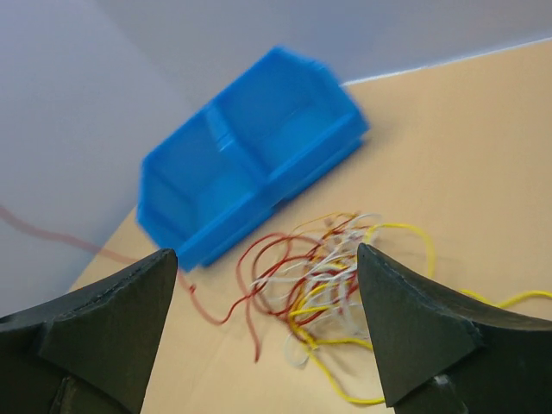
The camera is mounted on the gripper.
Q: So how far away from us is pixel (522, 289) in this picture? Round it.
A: About 24 centimetres.
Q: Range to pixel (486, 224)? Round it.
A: About 28 centimetres.
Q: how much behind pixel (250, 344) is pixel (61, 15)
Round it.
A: About 38 centimetres.
